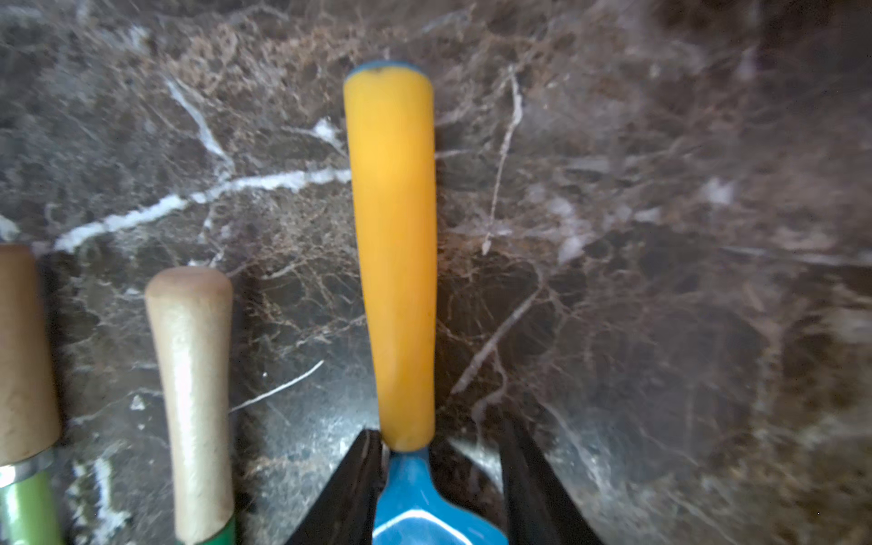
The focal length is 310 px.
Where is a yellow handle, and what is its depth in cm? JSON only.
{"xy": [388, 91], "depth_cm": 7.9}
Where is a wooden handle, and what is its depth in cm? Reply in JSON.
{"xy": [189, 294], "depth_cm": 9.1}
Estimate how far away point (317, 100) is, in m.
0.105
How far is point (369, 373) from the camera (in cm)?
11.2
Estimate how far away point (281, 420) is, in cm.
11.9
